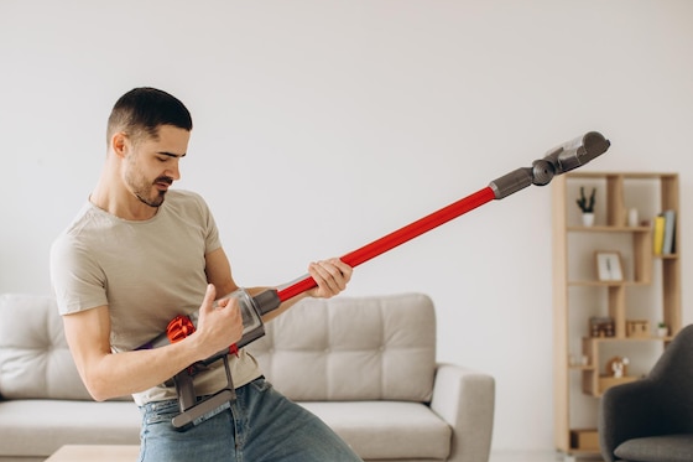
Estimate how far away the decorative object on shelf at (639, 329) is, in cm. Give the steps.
Opposite edges: (626, 328), (649, 328)
Actual size ≈ 13.4 cm
Apparent size = 649 − 626 = 23 px
Focal length ≈ 740 px
Depth = focal length × actual size ÷ apparent size = 740 × 13.4 ÷ 23 = 431.1 cm
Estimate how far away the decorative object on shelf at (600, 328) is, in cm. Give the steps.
Opposite edges: (589, 327), (615, 327)
Actual size ≈ 14.6 cm
Apparent size = 615 − 589 = 26 px
Depth = focal length × actual size ÷ apparent size = 740 × 14.6 ÷ 26 = 415.5 cm
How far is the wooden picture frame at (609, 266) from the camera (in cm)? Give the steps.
Opposite edges: (609, 251), (609, 281)
Actual size ≈ 17.1 cm
Apparent size = 281 − 251 = 30 px
Depth = focal length × actual size ÷ apparent size = 740 × 17.1 ÷ 30 = 421.8 cm
